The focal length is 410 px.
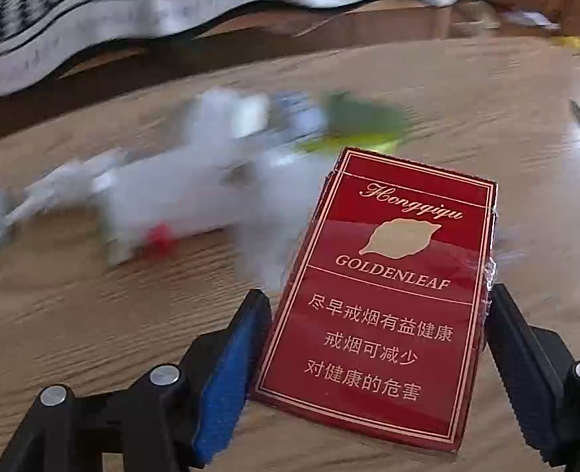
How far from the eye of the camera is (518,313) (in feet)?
0.302

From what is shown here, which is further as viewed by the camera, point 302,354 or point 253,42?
point 253,42

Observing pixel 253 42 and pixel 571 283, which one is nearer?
pixel 571 283

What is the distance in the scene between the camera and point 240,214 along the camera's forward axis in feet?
0.822

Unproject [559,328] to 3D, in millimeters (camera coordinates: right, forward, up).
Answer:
(166, 211, -65)

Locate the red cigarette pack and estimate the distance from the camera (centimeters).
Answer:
(395, 292), 10.7 centimeters

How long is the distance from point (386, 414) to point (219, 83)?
38.0 cm

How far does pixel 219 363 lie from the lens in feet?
0.287

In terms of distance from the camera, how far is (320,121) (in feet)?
1.013

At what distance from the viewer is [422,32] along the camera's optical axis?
1.221 metres

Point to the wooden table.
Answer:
(8, 358)

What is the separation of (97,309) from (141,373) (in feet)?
0.179

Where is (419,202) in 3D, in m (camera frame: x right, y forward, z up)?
(0.040, 0.121, 0.010)

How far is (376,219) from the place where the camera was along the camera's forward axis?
0.393ft

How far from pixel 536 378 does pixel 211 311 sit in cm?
19.4

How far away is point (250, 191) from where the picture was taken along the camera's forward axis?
0.822 ft

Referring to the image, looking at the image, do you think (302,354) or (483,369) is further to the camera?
(483,369)

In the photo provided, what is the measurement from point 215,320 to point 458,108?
302 millimetres

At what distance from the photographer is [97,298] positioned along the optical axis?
0.801ft
